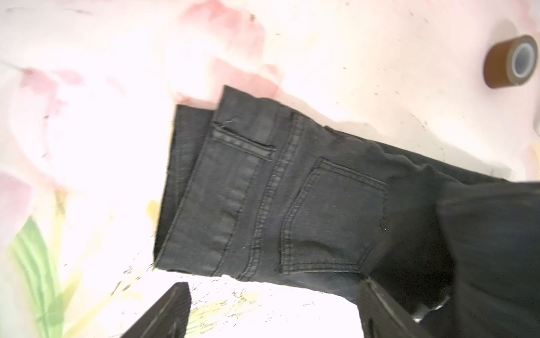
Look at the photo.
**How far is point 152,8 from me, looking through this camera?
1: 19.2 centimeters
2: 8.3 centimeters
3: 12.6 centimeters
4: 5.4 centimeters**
1

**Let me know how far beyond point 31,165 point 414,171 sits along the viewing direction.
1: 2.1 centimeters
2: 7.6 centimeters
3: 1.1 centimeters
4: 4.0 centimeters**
2

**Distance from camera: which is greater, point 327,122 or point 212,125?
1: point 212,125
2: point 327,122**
2

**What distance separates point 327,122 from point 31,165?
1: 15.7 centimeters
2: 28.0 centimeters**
2

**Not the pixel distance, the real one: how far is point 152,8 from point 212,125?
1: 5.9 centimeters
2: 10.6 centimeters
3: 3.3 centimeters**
2

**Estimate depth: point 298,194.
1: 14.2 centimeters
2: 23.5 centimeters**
2

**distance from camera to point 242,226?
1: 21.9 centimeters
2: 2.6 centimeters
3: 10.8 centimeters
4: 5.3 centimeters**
1

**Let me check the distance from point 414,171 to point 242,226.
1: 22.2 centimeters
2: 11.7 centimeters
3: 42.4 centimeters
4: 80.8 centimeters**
1

